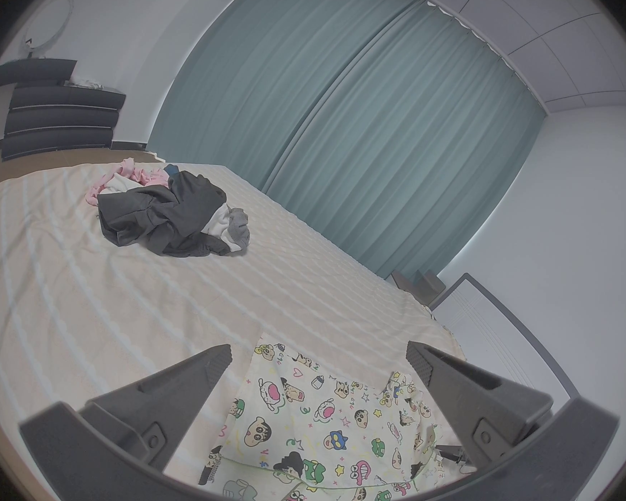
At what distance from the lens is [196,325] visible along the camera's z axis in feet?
1.013

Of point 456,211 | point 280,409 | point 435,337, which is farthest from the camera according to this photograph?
point 456,211

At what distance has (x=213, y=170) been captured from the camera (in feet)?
3.377

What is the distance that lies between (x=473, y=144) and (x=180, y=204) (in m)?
1.963

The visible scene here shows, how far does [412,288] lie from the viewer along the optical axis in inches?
60.73

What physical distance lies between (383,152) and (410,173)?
0.268 metres

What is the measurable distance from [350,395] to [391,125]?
1.636 metres

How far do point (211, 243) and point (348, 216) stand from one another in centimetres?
120.4

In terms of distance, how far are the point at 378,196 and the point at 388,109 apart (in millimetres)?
703

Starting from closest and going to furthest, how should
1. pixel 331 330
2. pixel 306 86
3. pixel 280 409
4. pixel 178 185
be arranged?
pixel 280 409, pixel 178 185, pixel 331 330, pixel 306 86

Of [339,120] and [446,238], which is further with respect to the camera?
[446,238]

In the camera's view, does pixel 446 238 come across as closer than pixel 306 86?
No

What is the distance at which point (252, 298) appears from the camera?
18.18 inches

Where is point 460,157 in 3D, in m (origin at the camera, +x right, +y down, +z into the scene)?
(1.205, -0.775, 1.180)

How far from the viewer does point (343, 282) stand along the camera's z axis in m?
0.865

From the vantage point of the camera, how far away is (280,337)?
1.348ft

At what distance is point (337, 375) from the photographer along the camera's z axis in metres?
0.395

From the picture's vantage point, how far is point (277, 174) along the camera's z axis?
1.467 meters

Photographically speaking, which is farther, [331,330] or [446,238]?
[446,238]

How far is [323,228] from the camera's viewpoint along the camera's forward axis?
1583 millimetres

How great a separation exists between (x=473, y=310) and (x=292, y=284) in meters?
1.226

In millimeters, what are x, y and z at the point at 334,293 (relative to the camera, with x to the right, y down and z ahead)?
(84, 170, 730)

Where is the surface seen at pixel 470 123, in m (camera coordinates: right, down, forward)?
(1.294, -1.067, 1.060)
